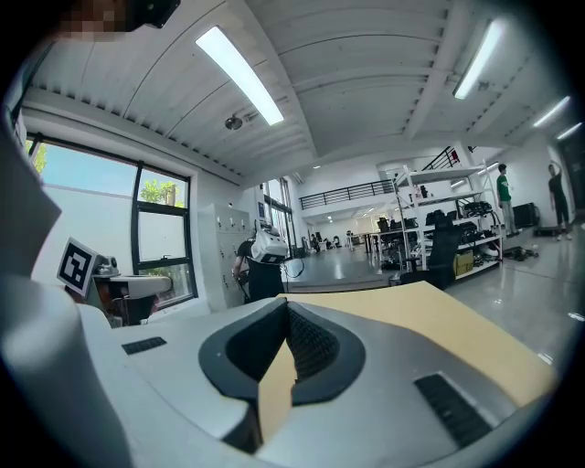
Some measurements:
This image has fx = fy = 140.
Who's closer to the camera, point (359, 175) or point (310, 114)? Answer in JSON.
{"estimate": "point (310, 114)"}
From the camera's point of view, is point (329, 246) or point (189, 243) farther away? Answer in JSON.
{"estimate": "point (329, 246)"}
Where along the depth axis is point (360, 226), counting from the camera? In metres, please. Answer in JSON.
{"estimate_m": 4.59}
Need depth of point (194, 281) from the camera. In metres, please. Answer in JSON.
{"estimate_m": 1.99}
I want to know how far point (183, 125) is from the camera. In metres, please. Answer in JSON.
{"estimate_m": 1.29}
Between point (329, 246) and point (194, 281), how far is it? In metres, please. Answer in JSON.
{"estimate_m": 4.27}
